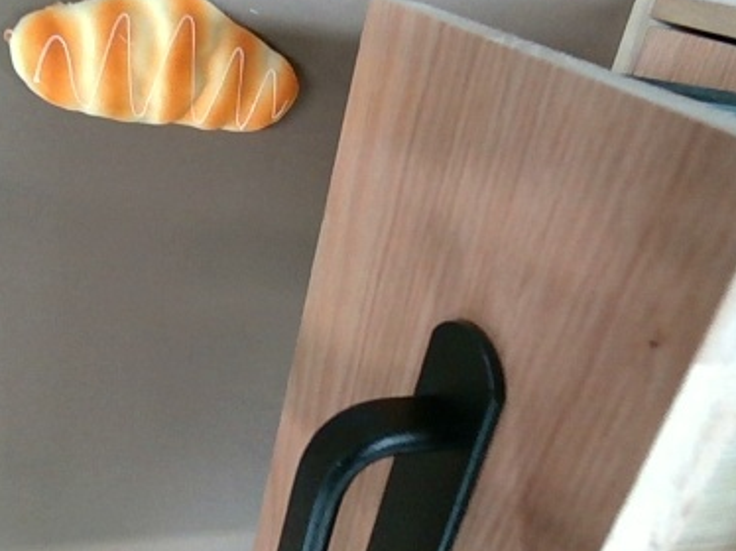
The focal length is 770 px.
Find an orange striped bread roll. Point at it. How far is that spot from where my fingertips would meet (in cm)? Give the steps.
Where the fingertips would meet: at (229, 541), depth ≈ 16.3 cm
Orange striped bread roll: at (136, 54), depth ≈ 33.5 cm
Ahead = object depth − fingertip depth = 33.5 − 16.3 = 17.2 cm
Right of the fingertips ≈ -5.3 cm
Down from the fingertips ≈ -15.9 cm
Total distance = √(ahead² + right² + down²) = √(17.2² + (-5.3)² + (-15.9)²) = 24.0 cm
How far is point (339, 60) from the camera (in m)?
0.401
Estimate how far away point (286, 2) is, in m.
0.379
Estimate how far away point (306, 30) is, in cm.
38.8
